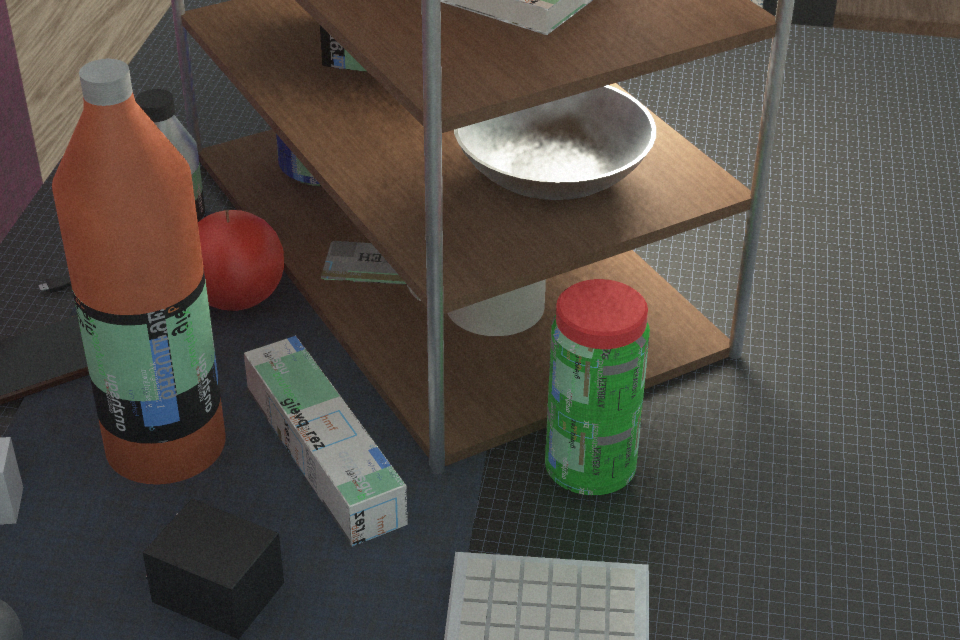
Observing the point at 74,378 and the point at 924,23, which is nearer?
the point at 74,378

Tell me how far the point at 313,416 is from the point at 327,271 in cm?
21.4

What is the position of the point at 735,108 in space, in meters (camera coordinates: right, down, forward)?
(0.254, -0.210, 1.509)

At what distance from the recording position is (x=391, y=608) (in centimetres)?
100.2

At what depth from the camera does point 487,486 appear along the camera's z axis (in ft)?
3.59

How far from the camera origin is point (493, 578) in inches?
39.57

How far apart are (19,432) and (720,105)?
2.483 feet

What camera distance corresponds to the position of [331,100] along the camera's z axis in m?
1.22

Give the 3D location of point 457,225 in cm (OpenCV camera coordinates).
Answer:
(-1.6, -6.7, 108.3)

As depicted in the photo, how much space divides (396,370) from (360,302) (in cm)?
9.1

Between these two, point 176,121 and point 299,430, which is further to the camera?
point 176,121

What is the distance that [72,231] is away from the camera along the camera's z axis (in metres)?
0.96

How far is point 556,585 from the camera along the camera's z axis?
100.1cm

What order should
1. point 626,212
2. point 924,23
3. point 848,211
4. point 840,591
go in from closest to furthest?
1. point 840,591
2. point 626,212
3. point 848,211
4. point 924,23

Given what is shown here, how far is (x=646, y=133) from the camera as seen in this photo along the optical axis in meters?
1.12

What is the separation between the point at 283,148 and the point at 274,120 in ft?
0.56

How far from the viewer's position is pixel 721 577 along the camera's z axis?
102.8 centimetres
